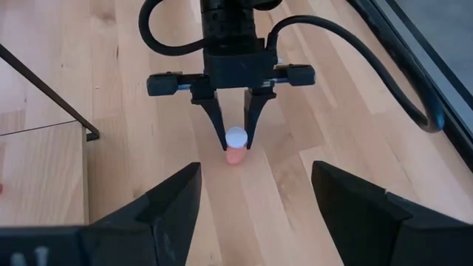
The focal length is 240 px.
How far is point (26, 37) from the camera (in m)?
0.411
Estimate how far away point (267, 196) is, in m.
0.323
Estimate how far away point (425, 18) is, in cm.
171.8
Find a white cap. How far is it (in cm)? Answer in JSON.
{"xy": [235, 136], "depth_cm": 28.7}
